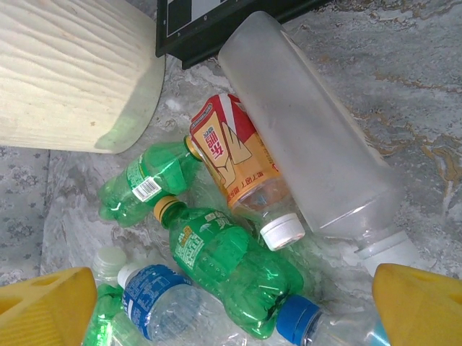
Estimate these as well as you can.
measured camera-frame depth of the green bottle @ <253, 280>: 20.0cm
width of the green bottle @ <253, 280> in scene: 5.6cm
